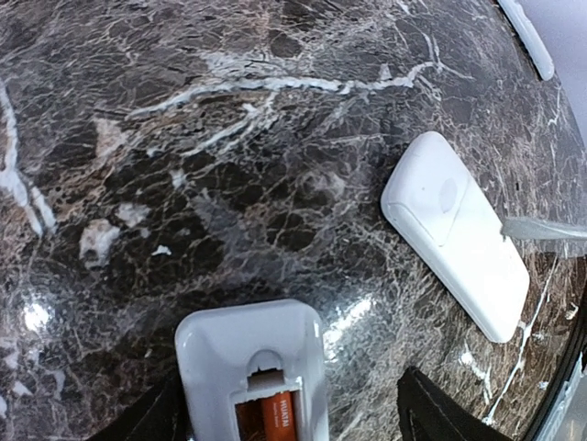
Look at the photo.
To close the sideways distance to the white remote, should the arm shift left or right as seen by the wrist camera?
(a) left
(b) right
(b)
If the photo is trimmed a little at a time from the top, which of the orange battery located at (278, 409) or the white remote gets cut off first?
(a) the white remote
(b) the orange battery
(a)
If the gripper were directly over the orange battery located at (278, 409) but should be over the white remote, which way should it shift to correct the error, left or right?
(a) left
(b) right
(b)
